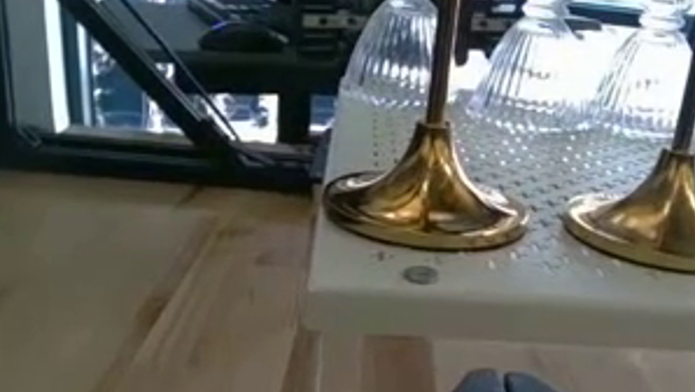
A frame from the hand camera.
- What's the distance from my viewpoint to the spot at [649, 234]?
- about 22.4 cm
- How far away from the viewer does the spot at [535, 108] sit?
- about 42.2 cm
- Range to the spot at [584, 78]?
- about 44.1 cm
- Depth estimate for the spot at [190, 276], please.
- about 55.2 cm
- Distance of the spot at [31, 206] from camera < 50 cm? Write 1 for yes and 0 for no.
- 0
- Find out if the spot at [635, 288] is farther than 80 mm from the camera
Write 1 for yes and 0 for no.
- 1
